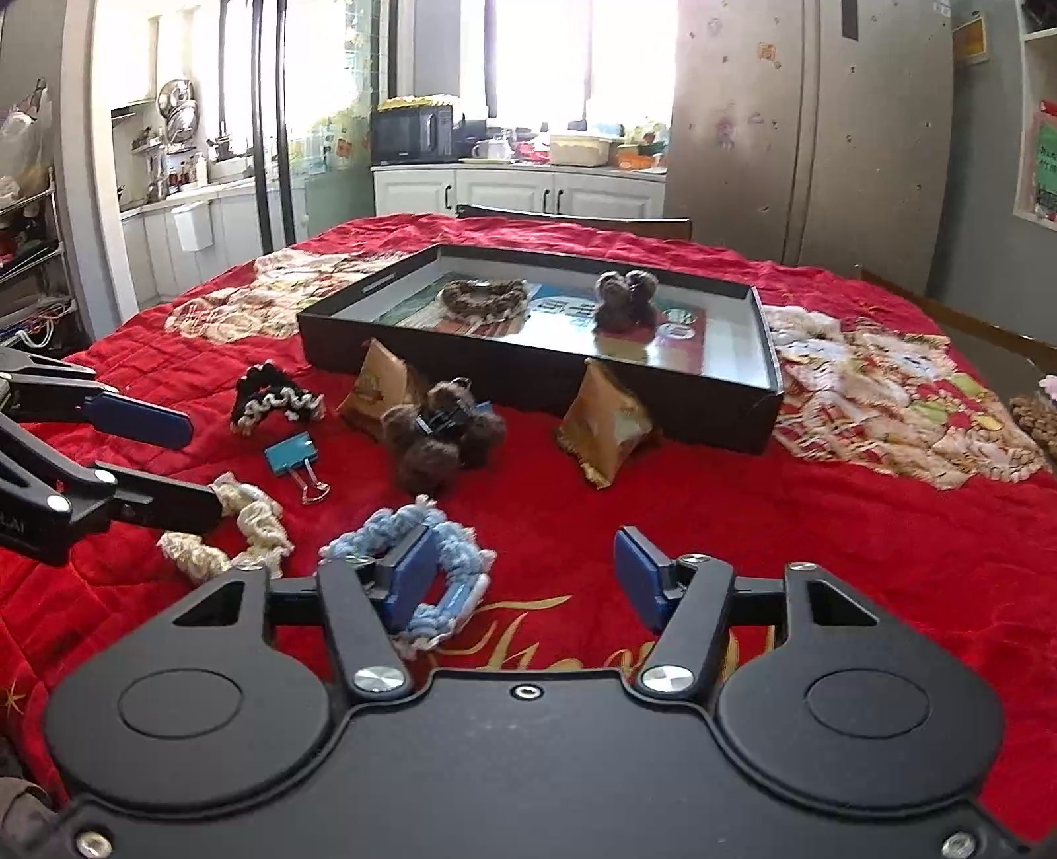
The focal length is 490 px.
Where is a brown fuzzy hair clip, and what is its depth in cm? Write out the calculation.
Location: (446, 437)
Endpoints: (394, 464), (480, 408)
Size in the image = √((480 - 394)² + (464 - 408)²) = 103 px
Real size ≈ 4.9 cm
Distance from the camera = focal length × real size / size in the image = 490 × 4.9 / 103 = 23.3 cm
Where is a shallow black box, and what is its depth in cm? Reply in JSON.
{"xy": [725, 398], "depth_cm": 24.5}
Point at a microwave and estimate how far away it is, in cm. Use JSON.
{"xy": [405, 135], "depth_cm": 193.1}
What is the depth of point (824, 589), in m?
0.075
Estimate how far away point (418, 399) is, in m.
0.269
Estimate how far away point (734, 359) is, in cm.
34.1
